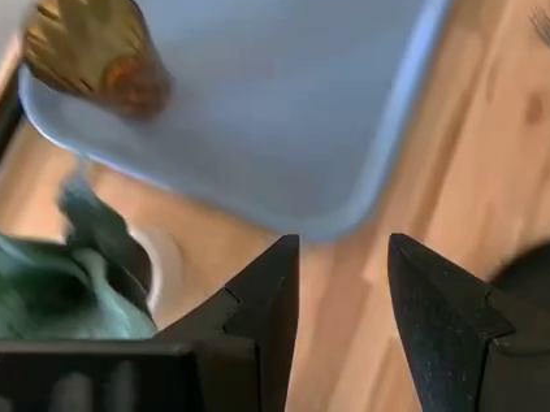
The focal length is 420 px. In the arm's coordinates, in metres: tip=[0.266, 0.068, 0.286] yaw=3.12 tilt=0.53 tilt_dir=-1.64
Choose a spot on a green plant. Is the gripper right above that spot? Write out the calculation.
Green plant: pixel (9, 274)
Spot straight below the gripper: (314, 257)
Error right in the image ≈ -0.168 m
Error up in the image ≈ -0.011 m
Image right, in the arm's axes = (cos(yaw), sin(yaw)) = (cos(3.12), sin(3.12)) = (-1.000, 0.022)
Image up, in the arm's axes = (-sin(yaw), cos(yaw)) = (-0.022, -1.000)
Move = error right * image right + error up * image up = -0.168 * (-1.000, 0.022) + (-0.011) * (-0.022, -1.000) = (0.168, 0.007) m
New position = tip + move = (0.266, 0.068) + (0.168, 0.007) = (0.434, 0.075) m
Length of the move = sqrt(0.168^2 + 0.007^2) = 0.168 m
Lined up (within 0.02 m)? 0.168 >= 0.02, so no
